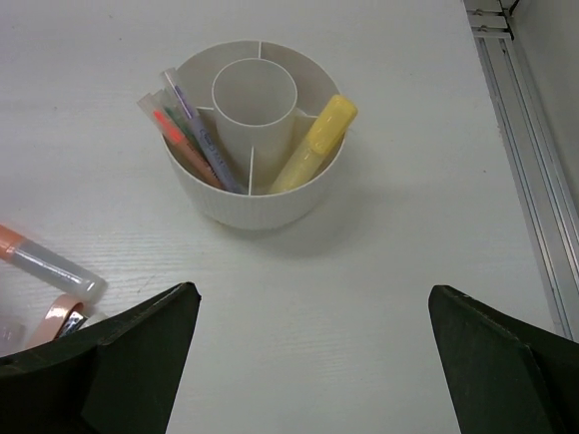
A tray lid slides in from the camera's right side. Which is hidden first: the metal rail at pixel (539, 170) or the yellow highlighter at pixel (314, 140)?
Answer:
the metal rail
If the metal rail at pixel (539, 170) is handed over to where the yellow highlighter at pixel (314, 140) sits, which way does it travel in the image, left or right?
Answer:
left
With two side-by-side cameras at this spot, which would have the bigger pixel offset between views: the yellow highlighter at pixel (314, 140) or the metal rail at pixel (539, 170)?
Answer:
the yellow highlighter
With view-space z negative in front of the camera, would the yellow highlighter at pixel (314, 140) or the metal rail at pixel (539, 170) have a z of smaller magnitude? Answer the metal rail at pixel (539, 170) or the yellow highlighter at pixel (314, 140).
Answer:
the yellow highlighter
